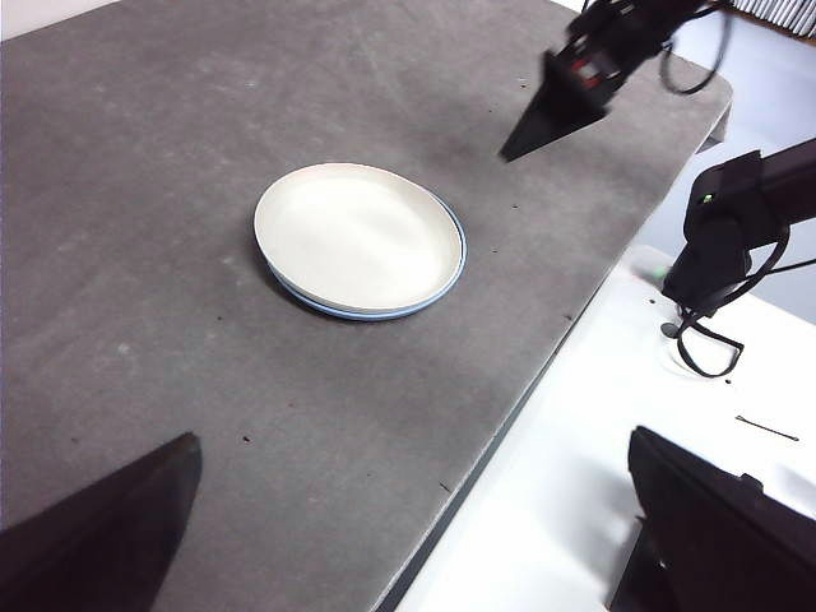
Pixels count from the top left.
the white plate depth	0.60m
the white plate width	0.20m
